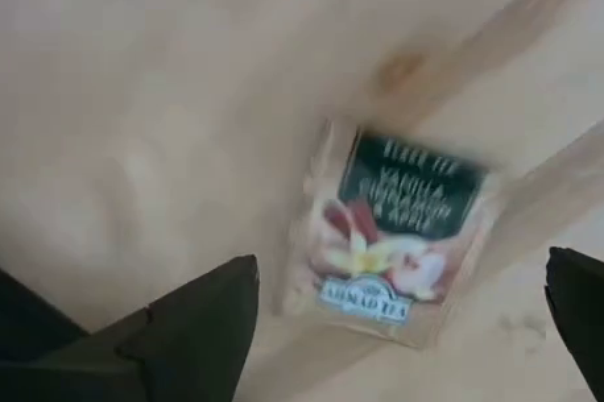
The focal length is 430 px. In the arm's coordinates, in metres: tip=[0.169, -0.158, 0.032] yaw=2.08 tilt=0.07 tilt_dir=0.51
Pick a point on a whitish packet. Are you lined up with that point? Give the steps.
Whitish packet: pixel (392, 227)
Spot straight below the gripper: (389, 191)
Error right in the picture ≈ 0.002 m
Error up in the picture ≈ -0.014 m
Picture right, in the arm's axes = (cos(yaw), sin(yaw)) = (cos(2.08), sin(2.08)) = (-0.487, 0.873)
Picture up, in the arm's axes = (-sin(yaw), cos(yaw)) = (-0.873, -0.487)
Move = error right × picture right + error up × picture up = 0.002 × (-0.487, 0.873) + (-0.014) × (-0.873, -0.487) = (0.011, 0.009) m
Goal = tip + move = (0.169, -0.158) + (0.011, 0.009) = (0.180, -0.149) m
Distance to move = √(0.011² + 0.009²) = 0.014 m
Lined up (within 0.02 m)? 0.014 < 0.02, so yes
